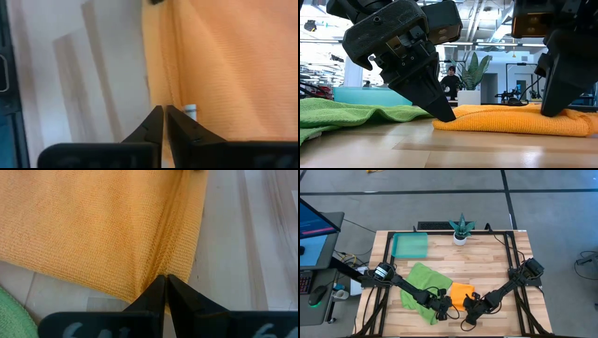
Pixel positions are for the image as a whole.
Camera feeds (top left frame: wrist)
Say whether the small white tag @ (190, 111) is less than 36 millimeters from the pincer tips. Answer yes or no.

Yes

